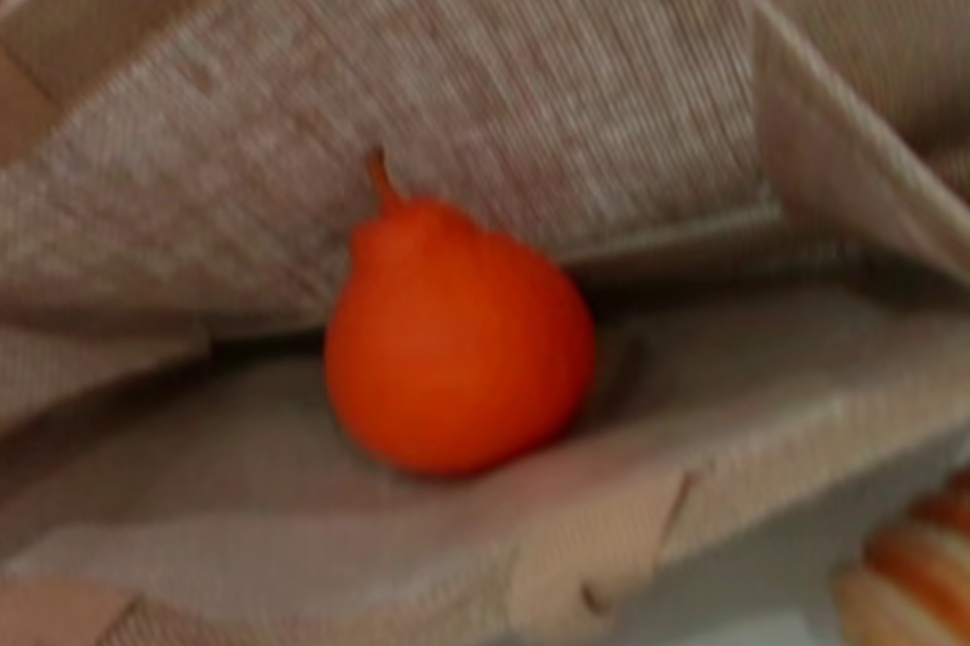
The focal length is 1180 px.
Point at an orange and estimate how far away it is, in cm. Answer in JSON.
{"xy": [458, 335], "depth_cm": 32.4}
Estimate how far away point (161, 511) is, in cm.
35.4
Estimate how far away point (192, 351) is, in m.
0.41
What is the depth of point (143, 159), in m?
0.33
